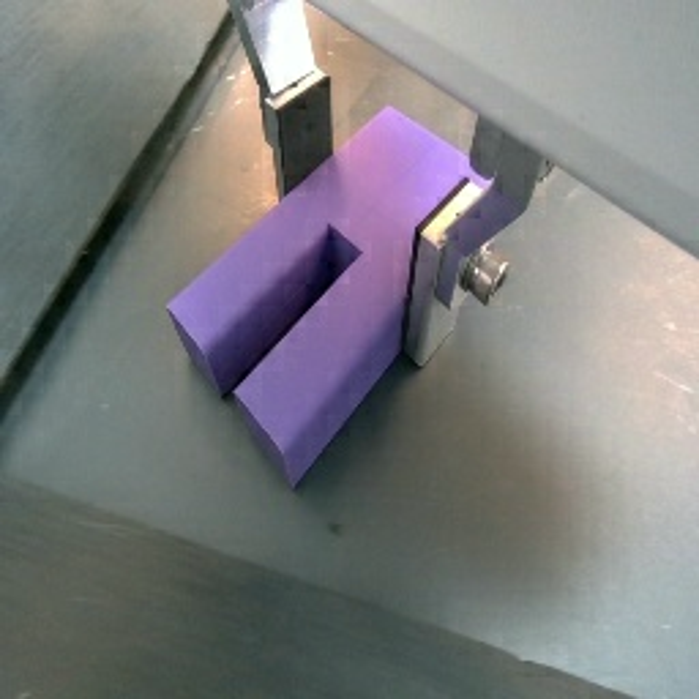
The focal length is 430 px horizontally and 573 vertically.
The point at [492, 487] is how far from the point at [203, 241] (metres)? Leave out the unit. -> 0.122
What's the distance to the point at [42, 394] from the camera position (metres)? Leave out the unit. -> 0.137
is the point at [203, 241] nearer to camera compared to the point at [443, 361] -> No.
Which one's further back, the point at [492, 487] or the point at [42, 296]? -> point at [42, 296]
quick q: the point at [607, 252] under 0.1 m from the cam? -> No.
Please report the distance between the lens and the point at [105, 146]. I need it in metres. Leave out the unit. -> 0.167
